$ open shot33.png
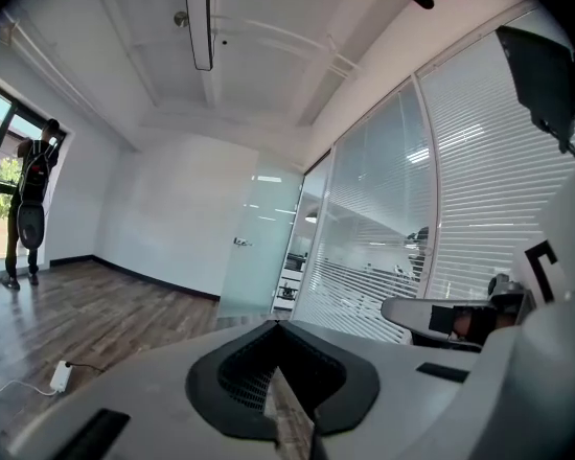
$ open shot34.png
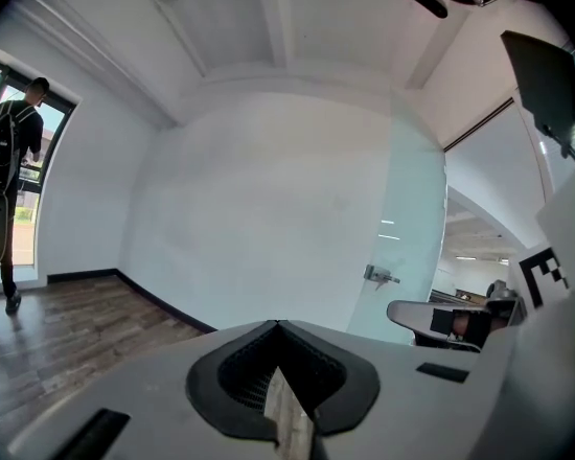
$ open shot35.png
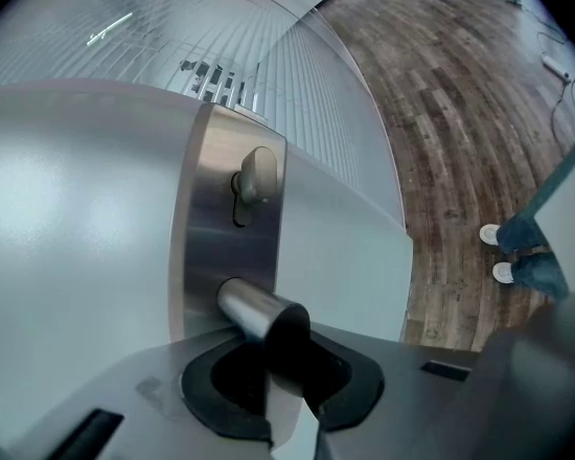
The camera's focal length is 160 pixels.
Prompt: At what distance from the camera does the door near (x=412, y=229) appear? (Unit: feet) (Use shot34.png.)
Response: 3.0

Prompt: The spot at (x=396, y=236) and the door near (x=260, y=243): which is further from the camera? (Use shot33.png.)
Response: door near (x=260, y=243)

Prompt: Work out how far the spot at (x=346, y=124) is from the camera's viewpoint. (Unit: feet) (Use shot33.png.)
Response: 4.9

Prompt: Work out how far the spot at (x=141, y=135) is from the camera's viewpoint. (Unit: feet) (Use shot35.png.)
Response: 0.3

